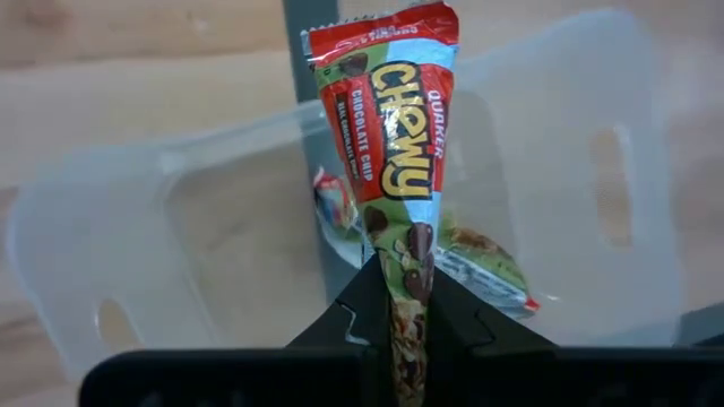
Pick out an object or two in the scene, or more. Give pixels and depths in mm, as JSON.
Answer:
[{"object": "Chewy bar", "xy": [396, 126], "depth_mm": 80}]

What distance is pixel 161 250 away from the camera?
0.172 m

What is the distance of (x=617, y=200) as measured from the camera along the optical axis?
0.246 meters

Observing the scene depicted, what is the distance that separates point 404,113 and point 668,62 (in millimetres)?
258

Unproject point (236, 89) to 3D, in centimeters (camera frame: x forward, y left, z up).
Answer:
(17.0, 6.0, 5.4)

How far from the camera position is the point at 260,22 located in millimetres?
167

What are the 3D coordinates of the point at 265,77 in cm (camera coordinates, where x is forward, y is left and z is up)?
(17.2, 4.7, 6.1)

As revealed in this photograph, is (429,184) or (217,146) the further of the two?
(217,146)

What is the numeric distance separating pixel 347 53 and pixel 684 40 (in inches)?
10.79

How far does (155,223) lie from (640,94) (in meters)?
0.297

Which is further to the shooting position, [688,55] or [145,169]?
[688,55]

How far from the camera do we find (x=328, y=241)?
7.38 inches

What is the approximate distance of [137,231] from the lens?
16.8 cm

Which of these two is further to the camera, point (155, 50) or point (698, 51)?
point (698, 51)

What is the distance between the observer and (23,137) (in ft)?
0.493

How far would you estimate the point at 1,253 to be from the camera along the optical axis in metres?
0.155

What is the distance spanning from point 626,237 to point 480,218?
0.121 meters

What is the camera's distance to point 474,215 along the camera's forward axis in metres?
0.216
